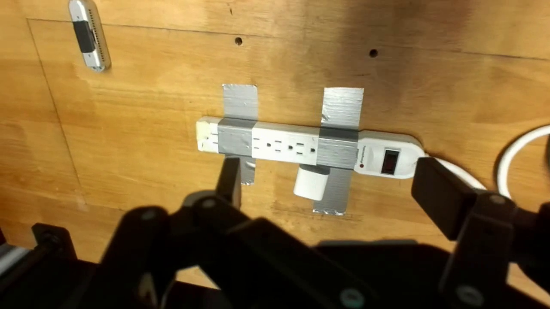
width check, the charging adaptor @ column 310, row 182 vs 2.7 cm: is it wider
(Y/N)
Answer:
Y
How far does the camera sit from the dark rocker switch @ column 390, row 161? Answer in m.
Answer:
Around 0.374 m.
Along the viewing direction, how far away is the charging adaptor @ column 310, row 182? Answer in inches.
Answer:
16.5 in from the camera.
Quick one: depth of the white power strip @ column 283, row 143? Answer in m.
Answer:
I'd say 0.401 m.
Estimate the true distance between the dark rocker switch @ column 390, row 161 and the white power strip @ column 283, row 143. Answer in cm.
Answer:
approx 13.2 cm
